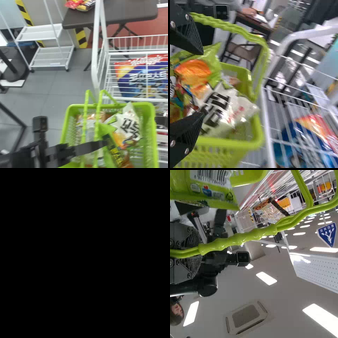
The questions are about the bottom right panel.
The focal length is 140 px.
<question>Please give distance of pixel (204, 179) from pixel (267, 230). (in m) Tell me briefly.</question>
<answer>Measured in 3D, the distance from pixel (204, 179) to pixel (267, 230) is 0.143 metres.</answer>
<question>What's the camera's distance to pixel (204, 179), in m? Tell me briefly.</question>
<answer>The estimated depth of pixel (204, 179) from the camera is 0.208 metres.</answer>
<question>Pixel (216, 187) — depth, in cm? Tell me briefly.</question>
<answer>Pixel (216, 187) appears at a camera distance of 21.8 centimetres.</answer>
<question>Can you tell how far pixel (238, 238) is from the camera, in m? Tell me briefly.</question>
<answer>The distance from the camera to pixel (238, 238) is 0.148 metres.</answer>
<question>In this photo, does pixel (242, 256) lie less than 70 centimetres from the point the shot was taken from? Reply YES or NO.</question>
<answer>YES.</answer>
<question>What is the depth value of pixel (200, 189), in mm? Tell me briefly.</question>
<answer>Pixel (200, 189) sits 211 millimetres from the camera.</answer>
